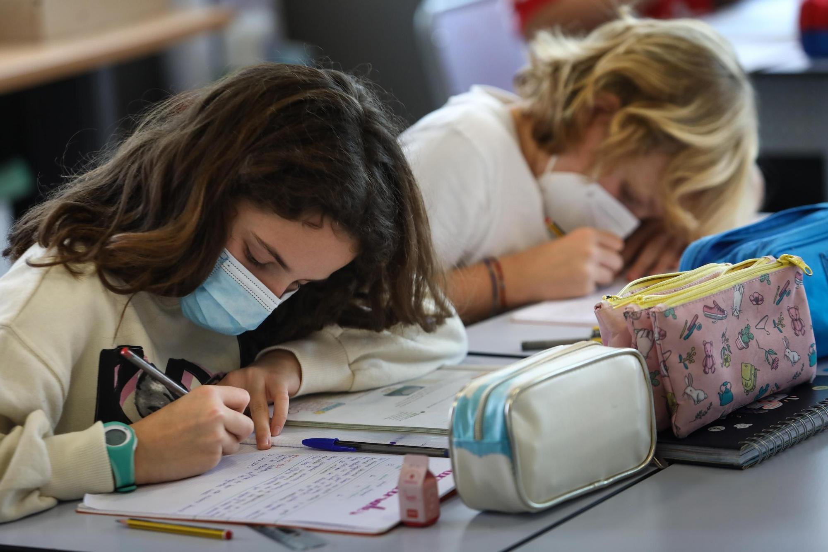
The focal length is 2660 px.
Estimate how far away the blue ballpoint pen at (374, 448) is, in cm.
236.6
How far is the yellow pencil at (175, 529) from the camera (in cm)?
221.8
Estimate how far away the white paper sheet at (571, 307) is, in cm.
288.2
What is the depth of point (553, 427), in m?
2.200
